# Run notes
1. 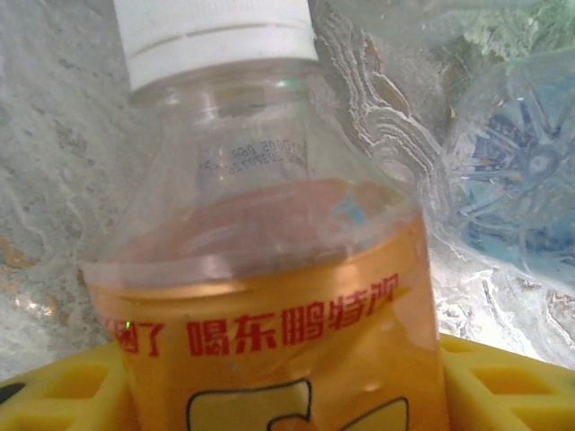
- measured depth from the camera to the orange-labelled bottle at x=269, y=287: 5.2 cm.
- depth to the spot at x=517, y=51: 11.6 cm.
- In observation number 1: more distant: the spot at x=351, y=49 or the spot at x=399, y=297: The spot at x=351, y=49.
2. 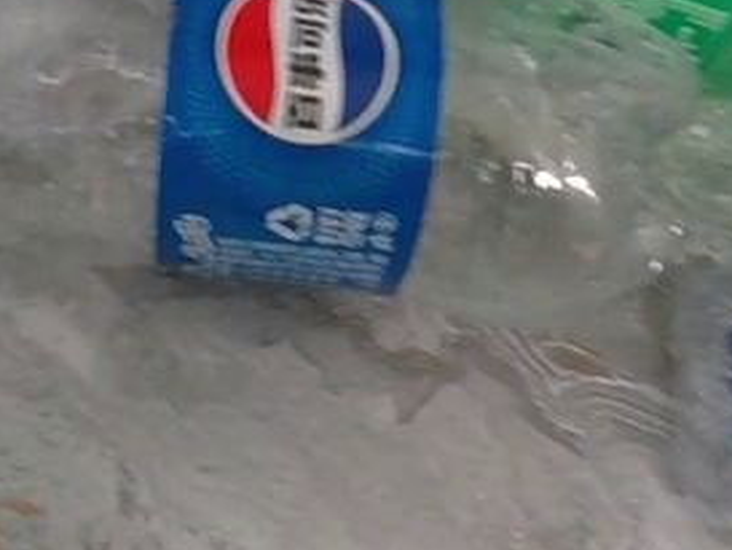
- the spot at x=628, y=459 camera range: 22.2 cm.
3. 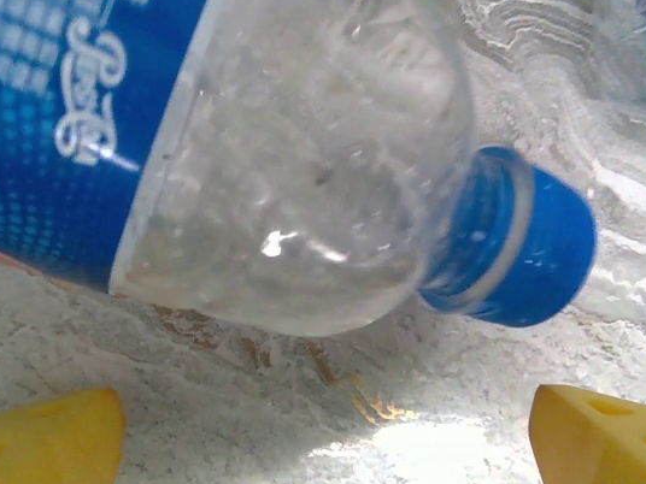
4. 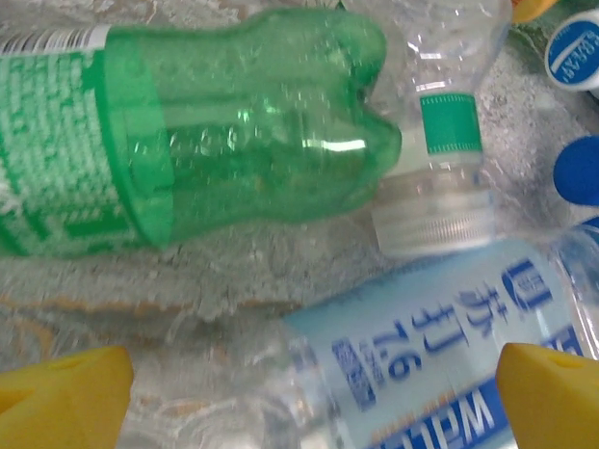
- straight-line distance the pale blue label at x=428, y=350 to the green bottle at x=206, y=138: 7.6 cm.
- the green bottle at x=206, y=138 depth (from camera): 8.7 cm.
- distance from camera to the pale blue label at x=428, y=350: 9.7 cm.
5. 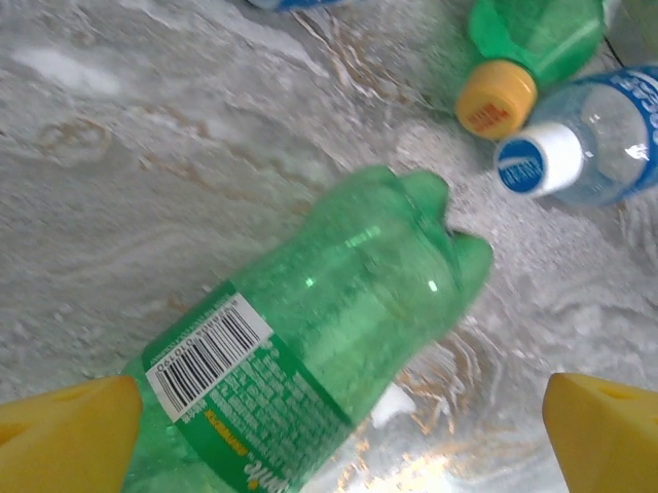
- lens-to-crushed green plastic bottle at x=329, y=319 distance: 10.6 cm.
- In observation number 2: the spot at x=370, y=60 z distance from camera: 16.1 cm.
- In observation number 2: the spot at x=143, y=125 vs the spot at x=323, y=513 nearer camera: The spot at x=143, y=125.
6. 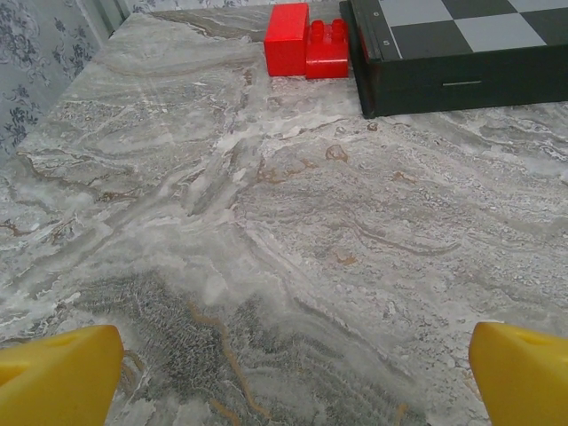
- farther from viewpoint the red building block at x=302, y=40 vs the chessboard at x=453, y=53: The red building block.
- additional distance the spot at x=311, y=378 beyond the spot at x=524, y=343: 6.4 cm.
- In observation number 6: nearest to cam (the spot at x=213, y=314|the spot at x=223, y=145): The spot at x=213, y=314.
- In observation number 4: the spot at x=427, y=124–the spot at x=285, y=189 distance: 4.9 cm.
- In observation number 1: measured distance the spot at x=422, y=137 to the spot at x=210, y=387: 9.3 cm.
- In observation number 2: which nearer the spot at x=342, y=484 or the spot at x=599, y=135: The spot at x=599, y=135.
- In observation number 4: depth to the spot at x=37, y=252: 9.2 cm.
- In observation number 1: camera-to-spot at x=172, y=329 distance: 5.2 cm.
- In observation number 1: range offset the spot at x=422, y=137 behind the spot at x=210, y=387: 5.8 cm.
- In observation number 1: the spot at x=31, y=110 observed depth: 7.4 cm.
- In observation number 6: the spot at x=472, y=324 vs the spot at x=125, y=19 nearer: The spot at x=472, y=324.
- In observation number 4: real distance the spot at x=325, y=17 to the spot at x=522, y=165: 13.5 cm.
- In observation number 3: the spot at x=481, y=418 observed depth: 11.9 cm.
